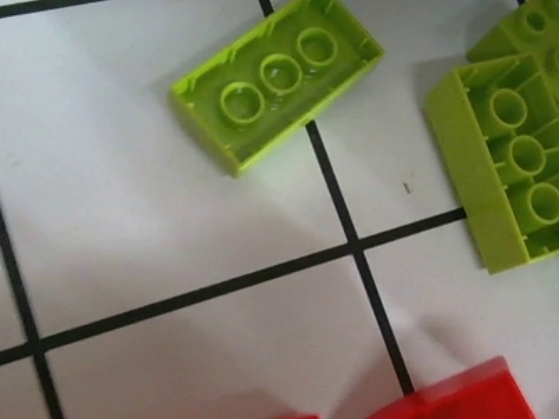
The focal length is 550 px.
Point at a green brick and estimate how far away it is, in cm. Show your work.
Pixel: (272, 81)
Edges: (245, 35), (308, 120)
Span in the image = sqrt((308 - 245)^2 + (120 - 35)^2) = 106 px
Actual span: about 3.3 cm
Depth = focal length * actual span / span in the image = 550 * 3.3 / 106 = 17.1 cm
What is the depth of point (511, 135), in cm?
17.0
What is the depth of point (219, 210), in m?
0.17
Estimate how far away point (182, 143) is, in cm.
16.8
